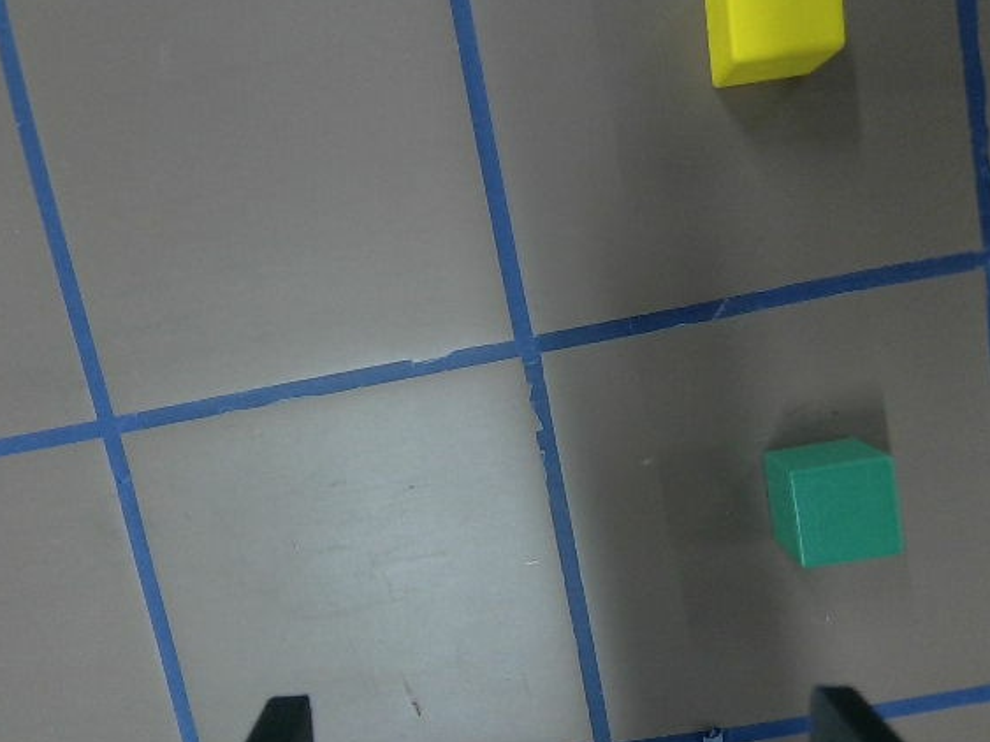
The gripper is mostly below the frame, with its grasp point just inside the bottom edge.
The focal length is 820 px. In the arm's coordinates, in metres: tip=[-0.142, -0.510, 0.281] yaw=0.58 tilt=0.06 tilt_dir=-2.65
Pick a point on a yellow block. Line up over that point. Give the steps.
Yellow block: pixel (765, 34)
Going straight down, the gripper lands at: (548, 464)
Offset right in the image ≈ 0.098 m
Offset up in the image ≈ 0.201 m
Image right, in the arm's axes = (cos(yaw), sin(yaw)) = (cos(0.58), sin(0.58)) = (0.836, 0.548)
Image up, in the arm's axes = (-sin(yaw), cos(yaw)) = (-0.548, 0.836)
Move = offset right × image right + offset up × image up = 0.098 × (0.836, 0.548) + 0.201 × (-0.548, 0.836) = (-0.028, 0.222) m
Target = tip + move = (-0.142, -0.510) + (-0.028, 0.222) = (-0.170, -0.288) m
Distance to move = √((-0.028)² + 0.222²) = 0.224 m
Lined up already (within 0.02 m)? 0.224 ≥ 0.02, so no
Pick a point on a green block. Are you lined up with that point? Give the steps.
Green block: pixel (832, 491)
Going straight down, the gripper lands at: (548, 464)
Offset right in the image ≈ 0.135 m
Offset up in the image ≈ -0.006 m
Image right, in the arm's axes = (cos(yaw), sin(yaw)) = (cos(0.58), sin(0.58)) = (0.836, 0.548)
Image up, in the arm's axes = (-sin(yaw), cos(yaw)) = (-0.548, 0.836)
Move = offset right × image right + offset up × image up = 0.135 × (0.836, 0.548) + (-0.006) × (-0.548, 0.836) = (0.116, 0.069) m
Target = tip + move = (-0.142, -0.510) + (0.116, 0.069) = (-0.026, -0.441) m
Distance to move = √(0.116² + 0.069²) = 0.135 m
Lined up (within 0.02 m)? 0.135 ≥ 0.02, so no
